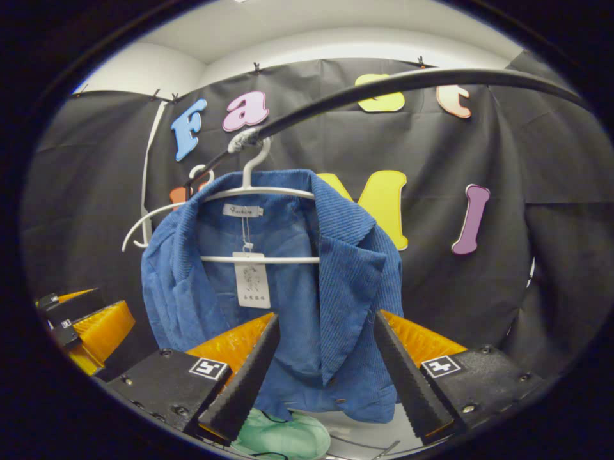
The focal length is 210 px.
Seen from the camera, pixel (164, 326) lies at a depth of 222 mm.
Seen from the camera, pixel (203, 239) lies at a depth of 249 mm.
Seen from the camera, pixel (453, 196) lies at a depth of 574 mm.
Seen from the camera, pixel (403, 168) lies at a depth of 606 mm.
